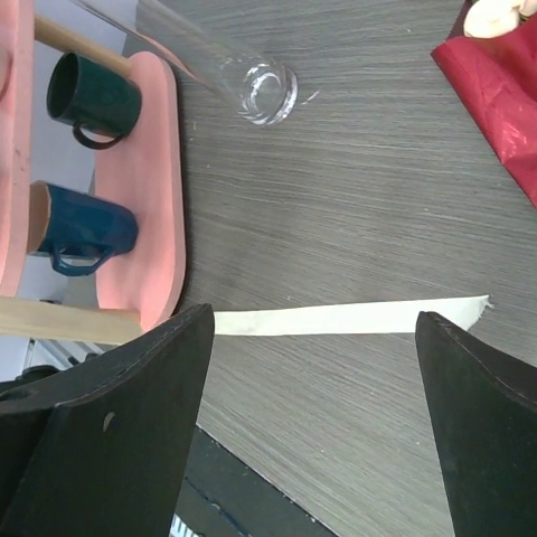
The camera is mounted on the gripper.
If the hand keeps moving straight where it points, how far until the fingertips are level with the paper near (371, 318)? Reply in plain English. Only counting the approach direction, the paper near (371, 318) is forward of the fingertip plane by 12.5 cm.
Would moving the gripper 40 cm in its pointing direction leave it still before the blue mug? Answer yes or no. no
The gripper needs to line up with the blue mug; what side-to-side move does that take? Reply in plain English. Relative to the jaws, the side-to-side position of the blue mug is 26.6 cm left.
